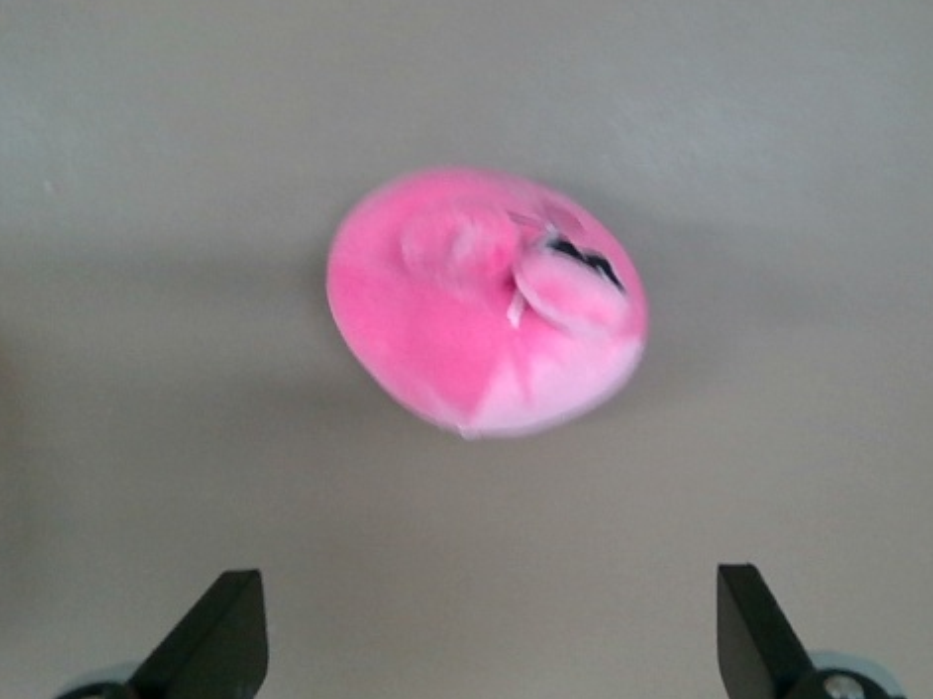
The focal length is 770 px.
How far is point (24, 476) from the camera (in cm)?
54.5
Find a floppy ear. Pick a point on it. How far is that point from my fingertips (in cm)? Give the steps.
Where the fingertips would meet: pixel (493, 581), depth ≈ 16.4 cm
Floppy ear: pixel (581, 298), depth ≈ 36.5 cm
Forward = object depth - fingertip depth = 36.5 - 16.4 = 20.1 cm
Right of the fingertips ≈ 2.9 cm
Down from the fingertips ≈ -6.2 cm
Distance = sqrt(forward^2 + right^2 + down^2) = sqrt(20.1^2 + 2.9^2 + (-6.2)^2) = 21.2 cm
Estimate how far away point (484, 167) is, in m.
0.507
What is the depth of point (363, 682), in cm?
56.6
